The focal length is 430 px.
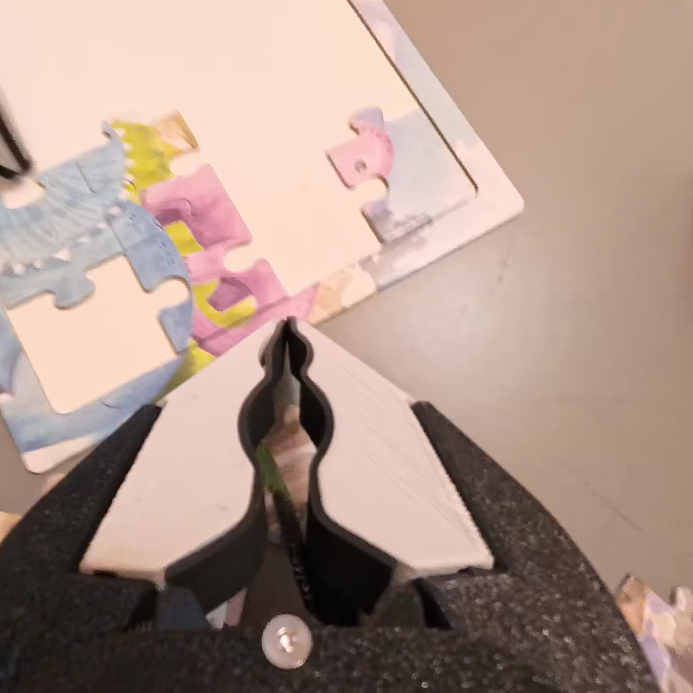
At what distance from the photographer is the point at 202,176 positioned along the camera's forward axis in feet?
0.560

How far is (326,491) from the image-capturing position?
0.074 meters

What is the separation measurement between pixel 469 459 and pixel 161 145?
0.167 meters

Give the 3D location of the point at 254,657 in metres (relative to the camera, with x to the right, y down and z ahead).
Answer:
(-0.011, 0.036, 0.047)

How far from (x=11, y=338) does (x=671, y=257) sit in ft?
0.862

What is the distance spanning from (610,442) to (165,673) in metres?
0.175

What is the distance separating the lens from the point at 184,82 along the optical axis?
0.179 meters

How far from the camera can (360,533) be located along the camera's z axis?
0.067 meters

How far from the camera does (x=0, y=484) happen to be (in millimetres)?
132

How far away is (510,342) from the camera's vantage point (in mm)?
178

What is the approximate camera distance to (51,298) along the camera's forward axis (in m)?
0.149

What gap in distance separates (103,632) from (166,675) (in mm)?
13

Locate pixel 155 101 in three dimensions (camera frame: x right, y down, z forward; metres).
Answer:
(-0.080, -0.101, 0.175)

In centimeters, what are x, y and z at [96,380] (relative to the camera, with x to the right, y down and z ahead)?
(-9.1, 1.2, 14.6)

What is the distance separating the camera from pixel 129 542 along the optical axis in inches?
2.42

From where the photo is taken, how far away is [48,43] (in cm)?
17.2
